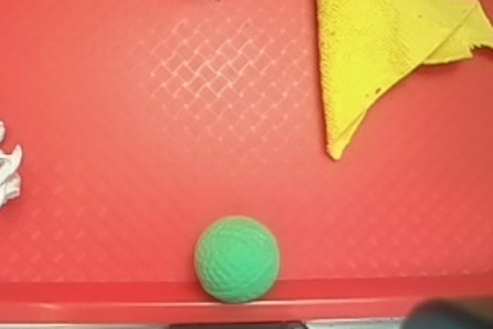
From the image, the width of the dimpled green ball is estimated at 45 mm.
A string stretched from the red plastic tray at column 189, row 285 to the folded yellow cloth at column 396, row 5 would measure 205 mm.
The dimpled green ball is at a depth of 283 mm.
